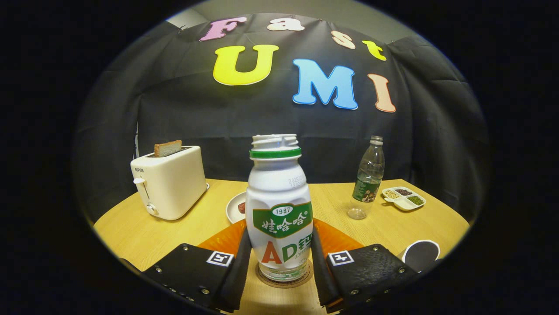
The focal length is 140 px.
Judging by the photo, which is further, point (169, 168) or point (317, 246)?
point (169, 168)

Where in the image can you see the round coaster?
[284,285]

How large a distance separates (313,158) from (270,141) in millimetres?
536

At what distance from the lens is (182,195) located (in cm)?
25.4

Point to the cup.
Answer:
(421, 255)

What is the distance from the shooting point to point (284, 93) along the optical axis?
52.9 centimetres

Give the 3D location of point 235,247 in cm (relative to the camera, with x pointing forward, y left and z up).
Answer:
(7.8, 3.5, -7.4)

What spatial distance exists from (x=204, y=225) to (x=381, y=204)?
1.602 feet

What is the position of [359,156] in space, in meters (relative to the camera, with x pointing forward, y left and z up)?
(0.625, -0.377, 0.013)

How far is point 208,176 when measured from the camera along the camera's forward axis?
59.2 cm

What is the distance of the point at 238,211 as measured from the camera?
1.006 feet

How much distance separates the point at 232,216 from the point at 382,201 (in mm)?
452

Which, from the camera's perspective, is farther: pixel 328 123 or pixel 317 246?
pixel 328 123

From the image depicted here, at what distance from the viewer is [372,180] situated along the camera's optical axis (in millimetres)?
270

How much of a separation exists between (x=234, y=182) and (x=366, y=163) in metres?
0.446

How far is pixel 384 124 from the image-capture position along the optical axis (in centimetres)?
59.0

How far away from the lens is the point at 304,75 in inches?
20.14

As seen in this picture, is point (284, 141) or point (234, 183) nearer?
point (284, 141)

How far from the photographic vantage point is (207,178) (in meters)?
0.586

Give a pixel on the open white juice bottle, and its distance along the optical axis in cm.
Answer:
[279,206], 8.7 cm
